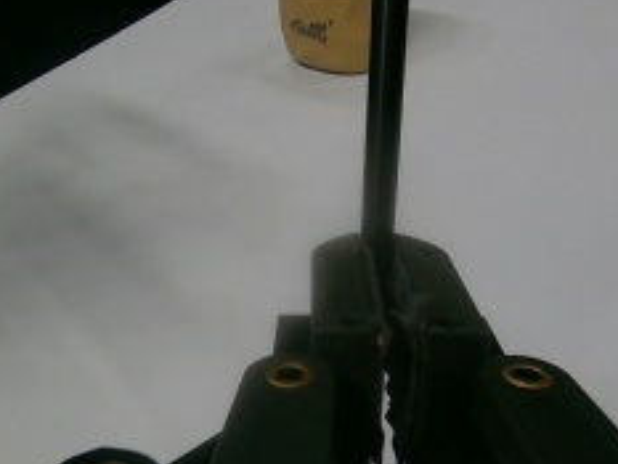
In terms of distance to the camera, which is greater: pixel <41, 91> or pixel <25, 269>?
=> pixel <41, 91>
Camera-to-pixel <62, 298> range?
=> 29.9 cm
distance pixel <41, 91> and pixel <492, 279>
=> 42.4 cm
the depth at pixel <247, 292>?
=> 26.9 cm
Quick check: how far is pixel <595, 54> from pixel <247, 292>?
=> 24.8 cm
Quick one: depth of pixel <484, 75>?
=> 35.3 cm
